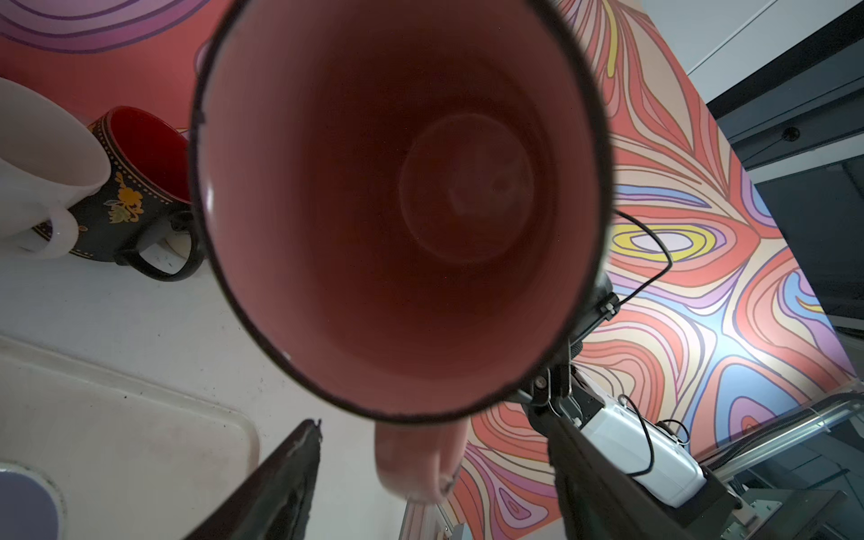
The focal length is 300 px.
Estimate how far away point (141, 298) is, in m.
0.33
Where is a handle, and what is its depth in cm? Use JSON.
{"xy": [130, 257], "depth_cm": 31.0}
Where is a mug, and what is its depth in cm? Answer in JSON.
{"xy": [139, 207], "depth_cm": 28.0}
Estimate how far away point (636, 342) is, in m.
0.67
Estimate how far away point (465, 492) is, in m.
0.71
